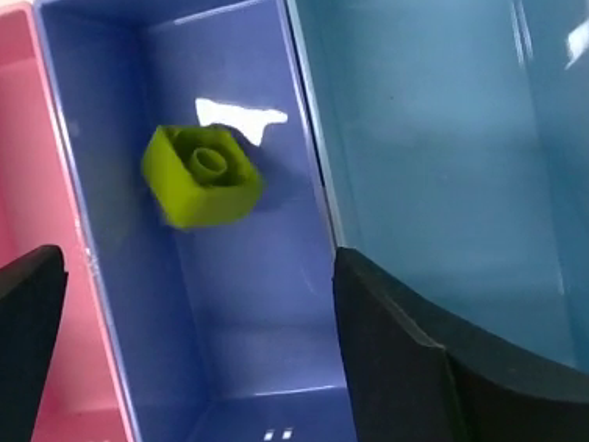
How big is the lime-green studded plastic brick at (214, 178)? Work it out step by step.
Physical span ≈ 4.1 cm
Endpoints: (146, 178), (261, 178)
Span in the image = 261 - 146 = 115 px
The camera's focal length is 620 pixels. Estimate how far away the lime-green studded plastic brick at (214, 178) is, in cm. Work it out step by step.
Distance = focal length * physical span / span in the image = 620 * 4.1 / 115 = 22.1 cm
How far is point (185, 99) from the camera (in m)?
0.245
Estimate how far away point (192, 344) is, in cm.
25.0
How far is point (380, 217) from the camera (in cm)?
23.2
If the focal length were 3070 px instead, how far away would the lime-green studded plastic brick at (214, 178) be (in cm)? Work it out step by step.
Distance = focal length * physical span / span in the image = 3070 * 4.1 / 115 = 109.5 cm
